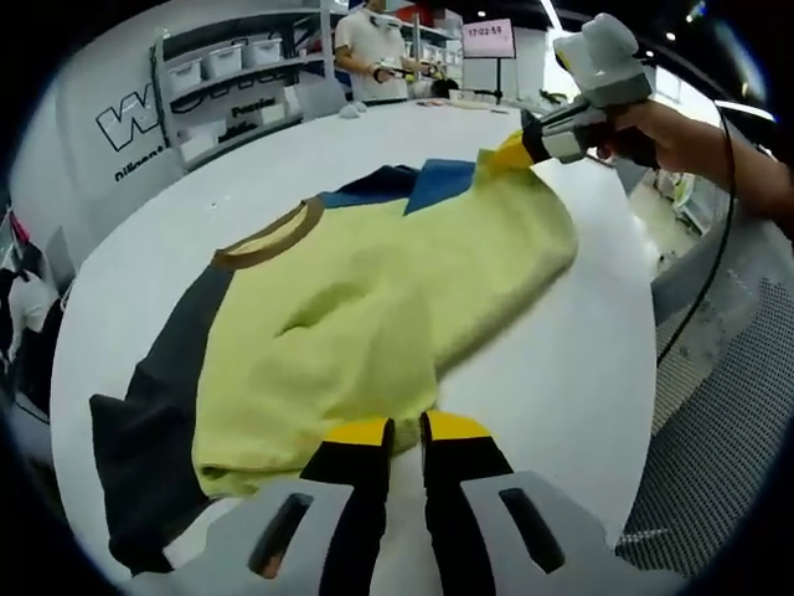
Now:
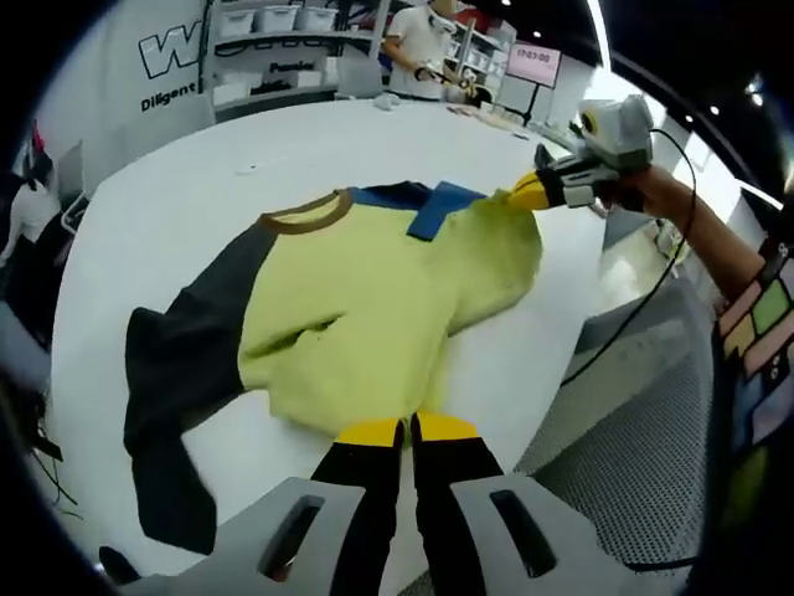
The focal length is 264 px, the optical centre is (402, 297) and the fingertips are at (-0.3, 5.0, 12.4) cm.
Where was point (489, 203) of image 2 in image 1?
[485, 168]
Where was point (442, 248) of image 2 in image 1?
[447, 232]
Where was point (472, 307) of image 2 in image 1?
[503, 289]
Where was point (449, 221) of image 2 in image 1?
[448, 199]
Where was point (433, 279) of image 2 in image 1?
[442, 271]
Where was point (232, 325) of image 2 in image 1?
[187, 402]
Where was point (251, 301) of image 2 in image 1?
[205, 364]
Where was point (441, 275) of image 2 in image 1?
[452, 263]
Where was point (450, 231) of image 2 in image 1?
[453, 210]
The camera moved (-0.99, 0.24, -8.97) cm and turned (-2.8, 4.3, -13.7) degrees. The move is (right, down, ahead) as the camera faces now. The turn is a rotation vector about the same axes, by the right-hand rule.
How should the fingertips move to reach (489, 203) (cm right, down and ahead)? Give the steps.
Match in image 1: (485, 168)
Lens distortion: too large to triangulate
Depth ≈ 27.6 cm
Right of the camera ≈ 9.8 cm
Down from the camera ≈ -10.8 cm
From the fingertips = (right, down, depth) - fingertips = (9.8, -10.8, 27.6) - (-0.3, 5.0, 12.4) = (10.1, -15.8, 15.2) cm
If I closed now, would that point be between the fingertips? no
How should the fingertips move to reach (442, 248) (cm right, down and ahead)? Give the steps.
Match in image 1: (447, 232)
Lens distortion: small
Without the rotation = (447, 232) rotated by (2.8, -4.3, 13.7) degrees = (443, 229)
Parallax in y = 229 - 248 = -19 px
Pixels from centre = 229 - 297 = -68 px
Depth = (focal length * move down - pixels from centre * move ahead) / parallax = (264 * 0.24 - (-68) * (-8.97)) / (-19) = (63.36 - 609.96) / (-19) = -546.6 / (-19) = 28.8 cm
Right of the camera = (x - centre x) * depth / focal length = (442 - 402) * 28.8 / 264 = 4.4 cm
Down from the camera = (y - centre y) * depth / focal length = (248 - 297) * 28.8 / 264 = -5.3 cm
From the fingertips = (right, down, depth) - fingertips = (4.4, -5.3, 28.8) - (-0.3, 5.0, 12.4) = (4.7, -10.3, 16.4) cm
If I closed now, would that point be between the fingertips? no
